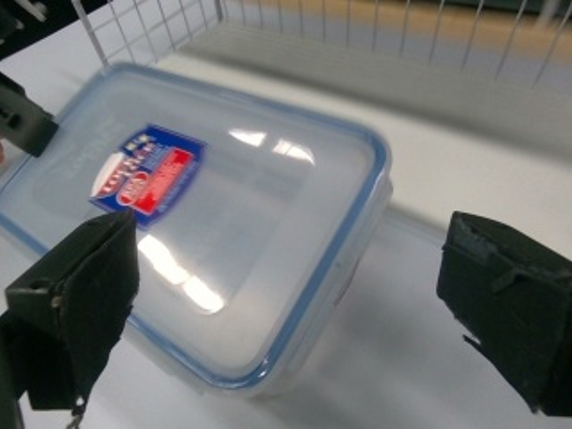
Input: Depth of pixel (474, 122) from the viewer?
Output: Around 28.1 cm.
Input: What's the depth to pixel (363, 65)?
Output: Around 34.1 cm.
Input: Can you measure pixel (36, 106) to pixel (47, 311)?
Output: Around 20.4 cm.
